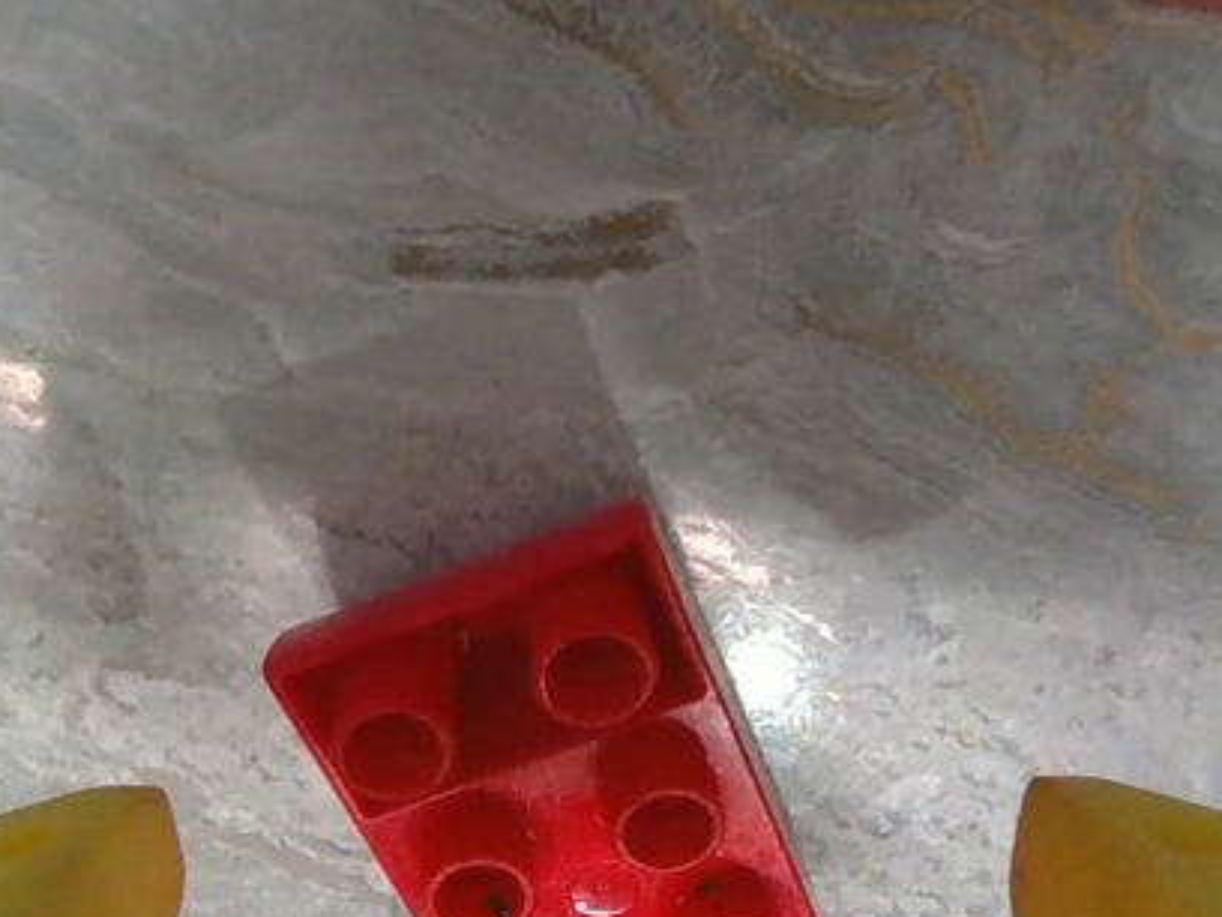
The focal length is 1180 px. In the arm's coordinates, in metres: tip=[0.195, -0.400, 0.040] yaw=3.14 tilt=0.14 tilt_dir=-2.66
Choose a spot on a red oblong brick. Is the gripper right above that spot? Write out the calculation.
Red oblong brick: pixel (576, 837)
Spot straight below the gripper: (590, 843)
Gap right in the picture ≈ -0.001 m
Gap up in the picture ≈ -0.002 m
Picture right, in the arm's axes = (cos(yaw), sin(yaw)) = (cos(3.14), sin(3.14)) = (-1.000, 0.002)
Picture up, in the arm's axes = (-sin(yaw), cos(yaw)) = (-0.002, -1.000)
Move = gap right · picture right + gap up · picture up = -0.001 · (-1.000, 0.002) + (-0.002) · (-0.002, -1.000) = (0.001, 0.002) m
New position = tip + move = (0.195, -0.400) + (0.001, 0.002) = (0.196, -0.398) m
Distance to move = √(0.001² + 0.002²) = 0.002 m
Lined up (within 0.02 m)? 0.002 < 0.02, so yes
